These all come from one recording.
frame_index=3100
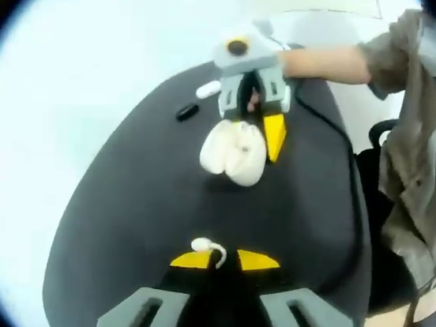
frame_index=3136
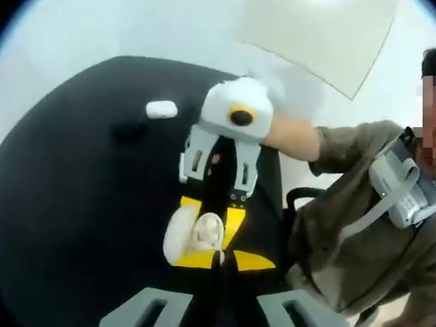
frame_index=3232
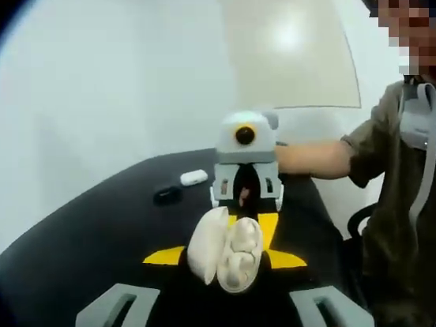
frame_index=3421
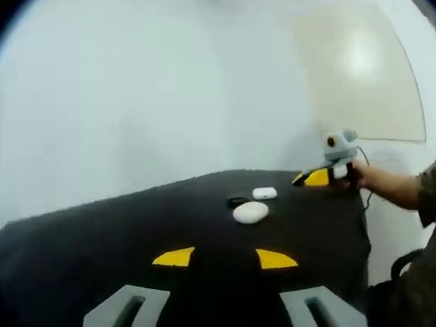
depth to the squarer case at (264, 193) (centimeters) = 37.6
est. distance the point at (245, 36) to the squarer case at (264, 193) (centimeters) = 90.6
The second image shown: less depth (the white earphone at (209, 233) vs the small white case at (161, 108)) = white earphone
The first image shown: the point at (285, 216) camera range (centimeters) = 12.3
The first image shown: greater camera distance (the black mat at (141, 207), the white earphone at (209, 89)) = white earphone
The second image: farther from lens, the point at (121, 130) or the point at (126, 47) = point at (126, 47)
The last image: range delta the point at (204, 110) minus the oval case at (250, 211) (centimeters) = 58.2
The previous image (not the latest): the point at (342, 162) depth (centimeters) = 28.3
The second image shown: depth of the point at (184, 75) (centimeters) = 45.4
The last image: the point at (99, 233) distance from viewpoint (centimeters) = 22.8
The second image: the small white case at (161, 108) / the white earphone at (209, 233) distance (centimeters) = 23.3
